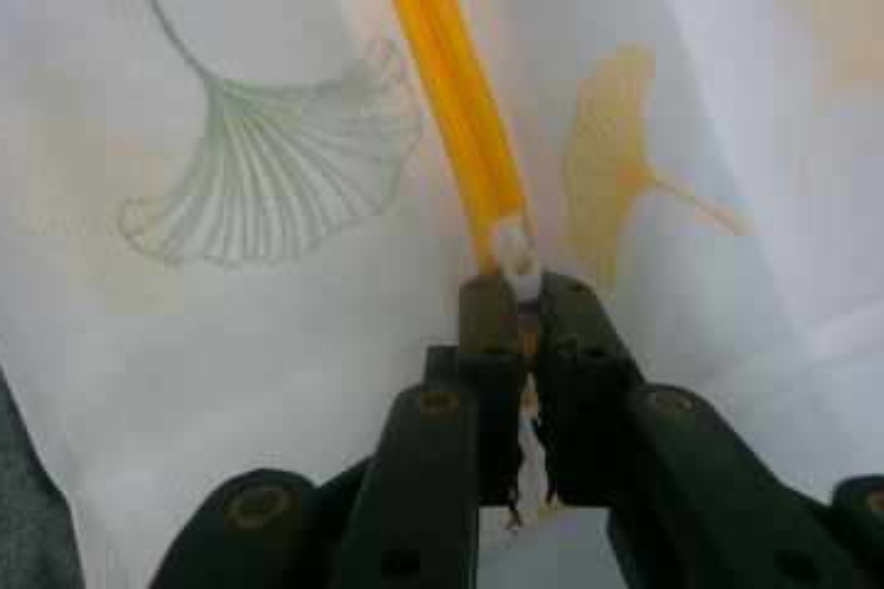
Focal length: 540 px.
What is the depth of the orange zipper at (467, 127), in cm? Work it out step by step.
Actual size ≈ 1.1 cm
Edge pixels: (442, 136), (496, 118)
Size in the image = √((496 − 442)² + (136 − 118)²) = 57 px
Depth = focal length × actual size ÷ size in the image = 540 × 1.1 ÷ 57 = 10.4 cm
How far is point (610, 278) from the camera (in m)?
0.13
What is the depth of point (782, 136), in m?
0.14
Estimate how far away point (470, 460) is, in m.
0.06
